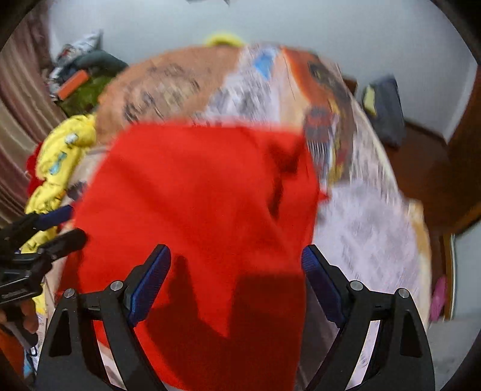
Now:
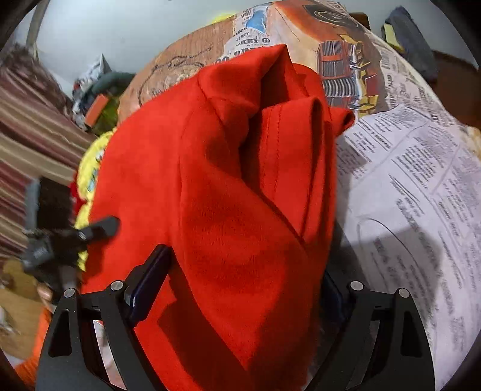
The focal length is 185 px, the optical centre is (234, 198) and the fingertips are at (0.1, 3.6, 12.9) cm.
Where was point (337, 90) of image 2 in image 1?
[313, 153]
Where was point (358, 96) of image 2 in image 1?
[328, 163]
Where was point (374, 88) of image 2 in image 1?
[343, 160]
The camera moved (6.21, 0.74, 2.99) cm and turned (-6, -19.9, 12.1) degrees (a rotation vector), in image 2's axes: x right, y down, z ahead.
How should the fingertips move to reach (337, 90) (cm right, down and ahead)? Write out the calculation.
Match in image 1: (313, 153)
Lens distortion: too large to triangulate
Depth by eye ≈ 18.3 cm
Right of the camera ≈ 13.3 cm
Down from the camera ≈ -14.0 cm
Offset = (right, down, depth) − fingertips = (13.3, -14.0, 18.3) − (0.1, 3.6, 12.9) = (13.2, -17.6, 5.4) cm
Between the fingers? no
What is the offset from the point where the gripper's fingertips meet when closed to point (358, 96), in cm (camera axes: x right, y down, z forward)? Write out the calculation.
Match in image 1: (328, 163)
Lens distortion: too large to triangulate
Depth by eye ≈ 16.5 cm
Right of the camera ≈ 15.3 cm
Down from the camera ≈ -12.7 cm
Offset = (right, down, depth) − fingertips = (15.3, -12.7, 16.5) − (0.1, 3.6, 12.9) = (15.2, -16.3, 3.6) cm
Between the fingers? no
